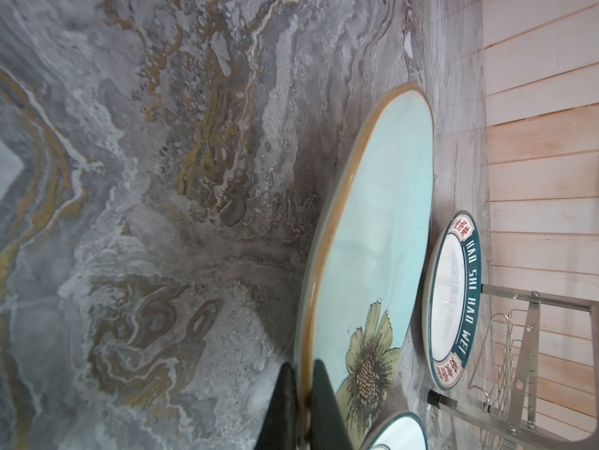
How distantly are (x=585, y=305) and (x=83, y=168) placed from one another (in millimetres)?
544

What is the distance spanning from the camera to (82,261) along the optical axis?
0.281ft

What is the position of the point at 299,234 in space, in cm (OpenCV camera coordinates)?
(0.0, 0.6, 15.1)

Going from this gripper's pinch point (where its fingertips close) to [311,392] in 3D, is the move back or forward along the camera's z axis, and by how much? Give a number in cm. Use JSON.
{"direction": "back", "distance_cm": 2.0}

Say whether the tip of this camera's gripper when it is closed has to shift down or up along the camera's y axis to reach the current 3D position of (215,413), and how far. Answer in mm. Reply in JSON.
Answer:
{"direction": "down", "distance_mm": 31}

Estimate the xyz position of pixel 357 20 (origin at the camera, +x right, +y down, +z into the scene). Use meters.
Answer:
(0.042, -0.137, 0.182)

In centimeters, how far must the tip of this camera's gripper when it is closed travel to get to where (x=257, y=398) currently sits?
5.8

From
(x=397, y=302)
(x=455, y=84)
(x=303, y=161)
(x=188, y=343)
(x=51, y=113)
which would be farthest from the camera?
(x=455, y=84)

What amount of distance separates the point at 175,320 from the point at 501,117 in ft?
1.846

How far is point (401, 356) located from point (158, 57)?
0.928 ft

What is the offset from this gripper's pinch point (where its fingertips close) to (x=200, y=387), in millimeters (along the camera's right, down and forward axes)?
(-47, 16, 19)

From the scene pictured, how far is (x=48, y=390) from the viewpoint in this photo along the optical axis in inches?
3.17

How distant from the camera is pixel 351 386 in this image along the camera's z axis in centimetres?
13.6

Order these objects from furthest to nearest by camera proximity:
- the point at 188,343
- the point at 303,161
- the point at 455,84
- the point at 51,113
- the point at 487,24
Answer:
1. the point at 487,24
2. the point at 455,84
3. the point at 303,161
4. the point at 188,343
5. the point at 51,113

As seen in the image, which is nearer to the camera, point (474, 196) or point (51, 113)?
point (51, 113)

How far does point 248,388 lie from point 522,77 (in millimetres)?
555

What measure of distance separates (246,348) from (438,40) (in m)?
0.351

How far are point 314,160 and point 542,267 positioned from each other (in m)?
0.583

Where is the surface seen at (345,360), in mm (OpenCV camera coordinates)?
(25, 68, 132)

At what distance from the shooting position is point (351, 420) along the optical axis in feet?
0.448

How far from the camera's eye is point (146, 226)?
0.098m

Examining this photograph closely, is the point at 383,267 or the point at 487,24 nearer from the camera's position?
the point at 383,267

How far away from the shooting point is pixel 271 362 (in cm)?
13.9

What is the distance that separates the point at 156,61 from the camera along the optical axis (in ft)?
0.323

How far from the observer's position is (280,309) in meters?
0.142

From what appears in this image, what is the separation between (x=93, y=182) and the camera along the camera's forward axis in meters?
0.087

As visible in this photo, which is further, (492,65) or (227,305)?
(492,65)
